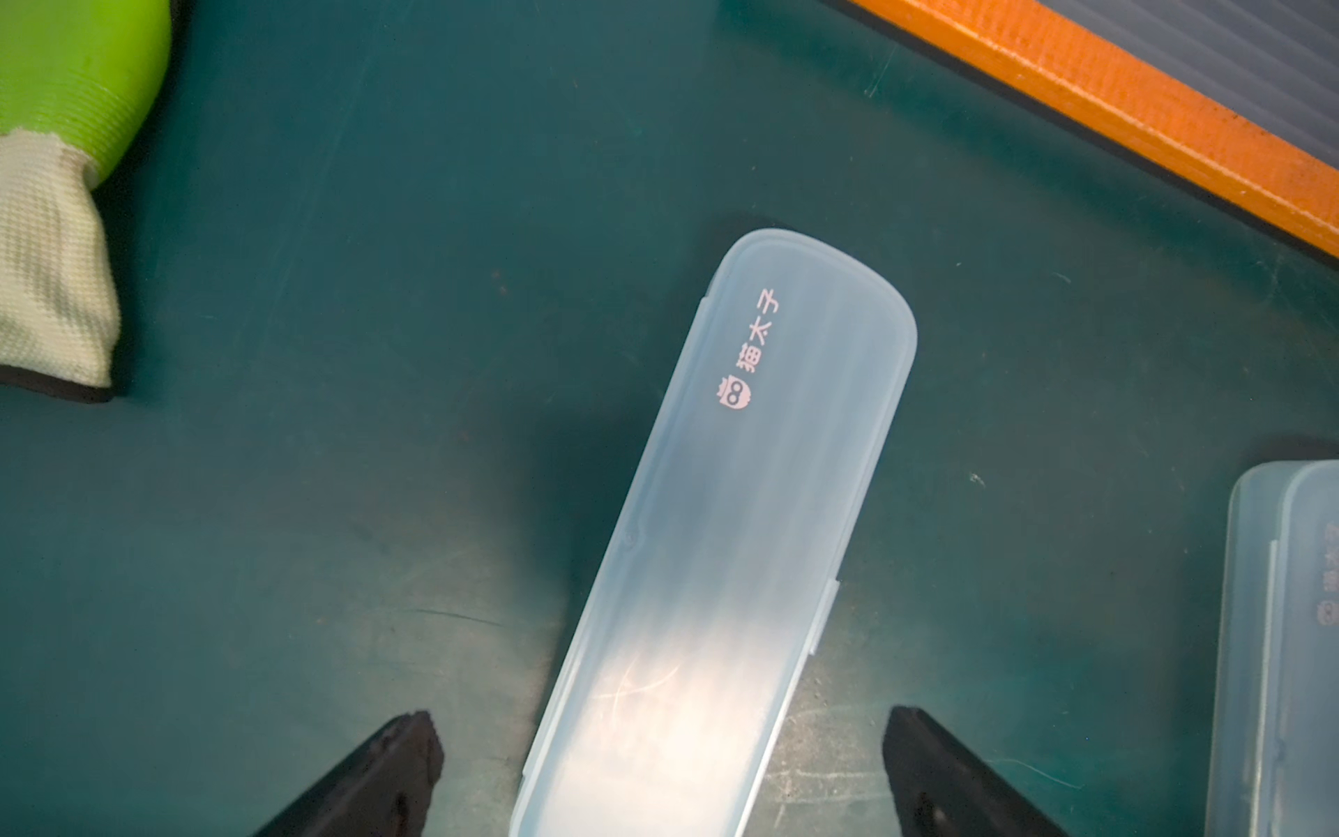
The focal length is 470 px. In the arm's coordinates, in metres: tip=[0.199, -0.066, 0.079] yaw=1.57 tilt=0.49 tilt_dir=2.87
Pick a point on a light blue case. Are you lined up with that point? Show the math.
Light blue case: pixel (713, 591)
Going straight down, the gripper lands at: (634, 607)
Error right in the image ≈ 0.028 m
Error up in the image ≈ 0.004 m
Image right, in the arm's axes = (cos(yaw), sin(yaw)) = (cos(1.57), sin(1.57)) = (0.001, 1.000)
Image up, in the arm's axes = (-sin(yaw), cos(yaw)) = (-1.000, 0.001)
Move = error right × image right + error up × image up = 0.028 × (0.001, 1.000) + 0.004 × (-1.000, 0.001) = (-0.004, 0.028) m
Goal = tip + move = (0.199, -0.066) + (-0.004, 0.028) = (0.195, -0.038) m
Length of the move = √((-0.004)² + 0.028²) = 0.028 m
Lined up (within 0.02 m)? 0.028 ≥ 0.02, so no
